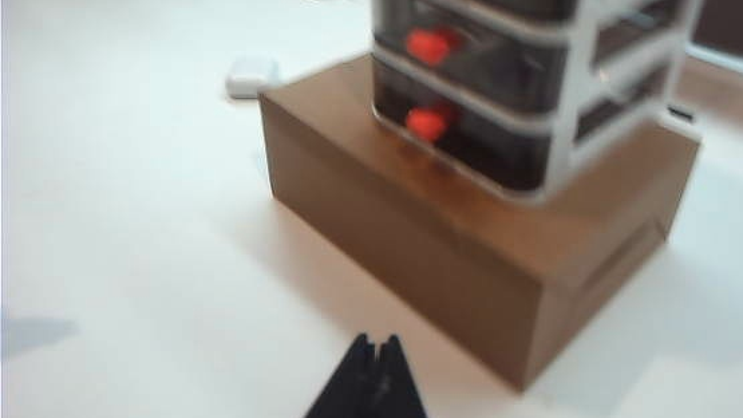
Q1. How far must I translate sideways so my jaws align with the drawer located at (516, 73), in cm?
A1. 4.2 right

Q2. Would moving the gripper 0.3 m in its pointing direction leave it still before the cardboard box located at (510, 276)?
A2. nope

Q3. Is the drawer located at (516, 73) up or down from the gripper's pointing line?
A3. down

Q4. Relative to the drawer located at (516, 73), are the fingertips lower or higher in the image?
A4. lower

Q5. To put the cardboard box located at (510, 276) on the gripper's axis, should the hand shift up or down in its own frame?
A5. down

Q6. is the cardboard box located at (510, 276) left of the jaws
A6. nope

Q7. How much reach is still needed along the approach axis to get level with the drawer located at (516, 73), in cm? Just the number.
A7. 19.4

